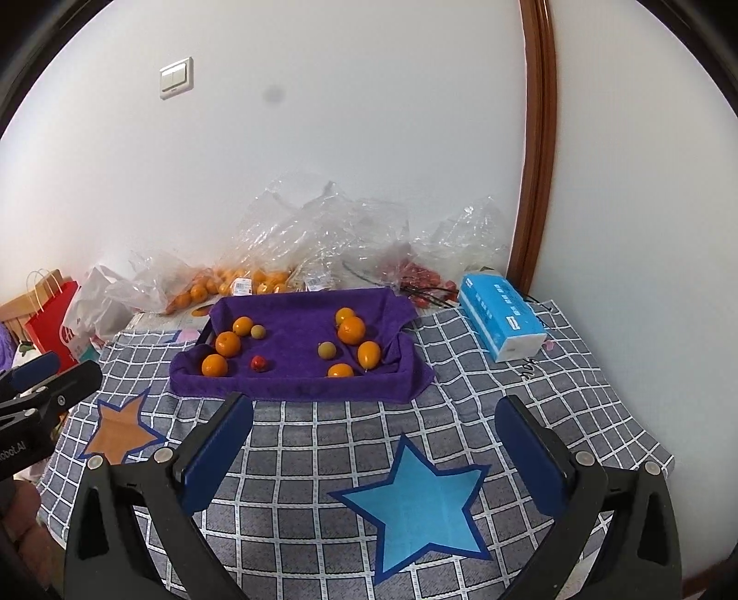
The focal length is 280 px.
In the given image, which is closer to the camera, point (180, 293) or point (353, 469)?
point (353, 469)

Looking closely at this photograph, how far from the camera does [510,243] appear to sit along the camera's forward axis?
652mm

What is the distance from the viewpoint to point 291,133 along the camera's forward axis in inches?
18.37

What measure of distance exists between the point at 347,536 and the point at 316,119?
649 mm

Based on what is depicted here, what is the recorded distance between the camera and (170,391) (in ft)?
1.10

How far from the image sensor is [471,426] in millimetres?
308

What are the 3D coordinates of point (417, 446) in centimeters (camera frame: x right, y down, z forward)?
(4.9, 15.0, 29.5)

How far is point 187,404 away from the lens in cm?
33.0

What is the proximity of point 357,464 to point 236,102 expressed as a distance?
2.154 feet

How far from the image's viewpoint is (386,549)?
0.20 metres

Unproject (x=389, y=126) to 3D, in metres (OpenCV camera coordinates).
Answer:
(0.030, -0.375, 0.480)

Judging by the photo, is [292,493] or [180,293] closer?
[292,493]

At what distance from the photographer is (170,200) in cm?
49.8

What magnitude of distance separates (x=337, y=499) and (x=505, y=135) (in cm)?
71.8

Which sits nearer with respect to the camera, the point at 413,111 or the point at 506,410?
the point at 506,410

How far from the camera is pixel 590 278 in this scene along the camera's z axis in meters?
0.44

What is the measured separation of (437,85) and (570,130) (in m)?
0.29

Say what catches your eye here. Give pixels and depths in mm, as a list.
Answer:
- purple towel (295, 393): 342 mm
- blue tissue pack (502, 314): 390 mm
- small red fruit (258, 363): 375 mm
